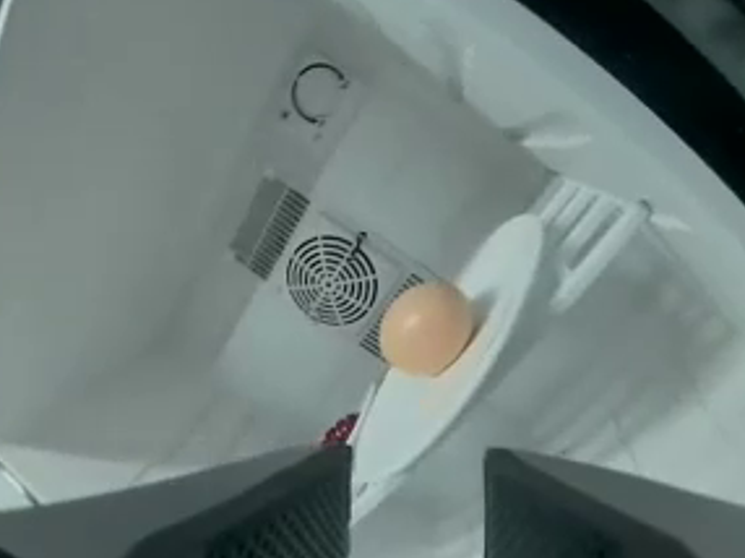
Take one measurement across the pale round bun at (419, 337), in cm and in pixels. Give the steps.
Actual size ≈ 5.0 cm
Opposite edges: (392, 369), (461, 290)
Size in pixels = √((461 − 392)² + (369 − 290)²) = 105 px
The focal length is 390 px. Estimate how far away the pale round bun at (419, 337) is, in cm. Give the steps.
Depth = focal length × actual size ÷ size in pixels = 390 × 5.0 ÷ 105 = 18.6 cm
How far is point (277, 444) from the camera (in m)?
0.36
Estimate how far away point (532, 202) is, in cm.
28.9
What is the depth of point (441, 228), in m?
0.31
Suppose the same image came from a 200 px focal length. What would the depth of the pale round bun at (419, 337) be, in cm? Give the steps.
Depth = focal length × actual size ÷ size in pixels = 200 × 5.0 ÷ 105 = 9.5 cm
